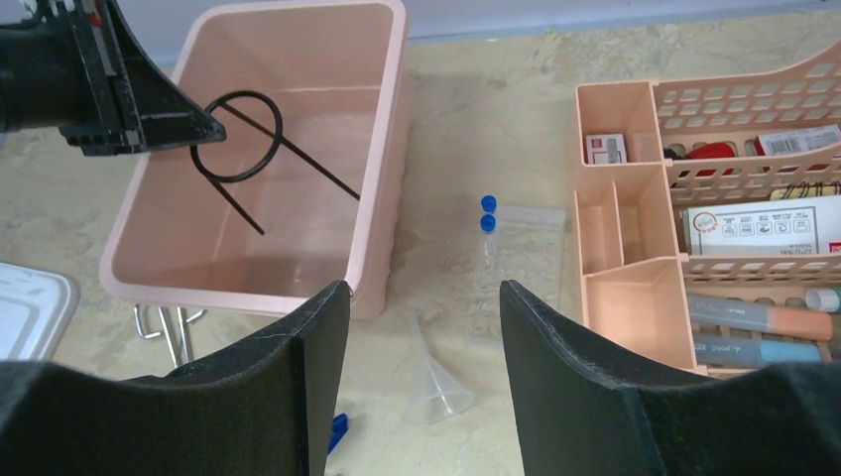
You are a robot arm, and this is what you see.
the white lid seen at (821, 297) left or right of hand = right
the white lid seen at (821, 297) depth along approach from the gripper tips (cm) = 10
